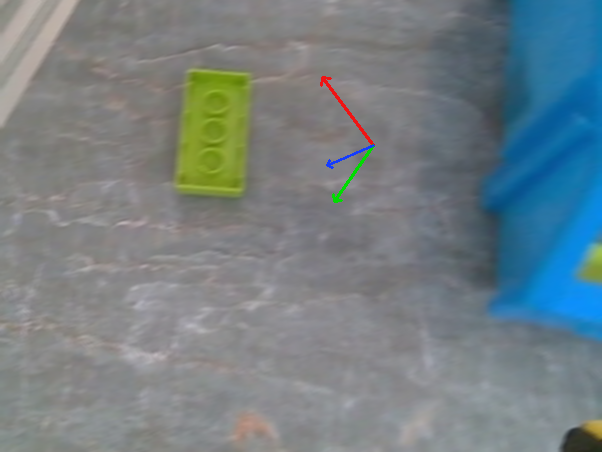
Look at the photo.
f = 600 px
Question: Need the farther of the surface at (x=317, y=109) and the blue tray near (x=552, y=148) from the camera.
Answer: the surface at (x=317, y=109)

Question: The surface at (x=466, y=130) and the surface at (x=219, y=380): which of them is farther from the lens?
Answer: the surface at (x=466, y=130)

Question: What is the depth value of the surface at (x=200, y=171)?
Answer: approx. 11.4 inches

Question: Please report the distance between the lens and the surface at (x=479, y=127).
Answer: approx. 12.9 inches

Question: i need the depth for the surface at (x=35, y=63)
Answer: approx. 12.1 inches

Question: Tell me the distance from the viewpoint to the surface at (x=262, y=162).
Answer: approx. 12.0 inches

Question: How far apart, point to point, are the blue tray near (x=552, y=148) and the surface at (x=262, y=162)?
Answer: approx. 5.3 inches

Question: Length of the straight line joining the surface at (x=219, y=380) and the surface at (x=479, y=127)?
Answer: approx. 7.4 inches

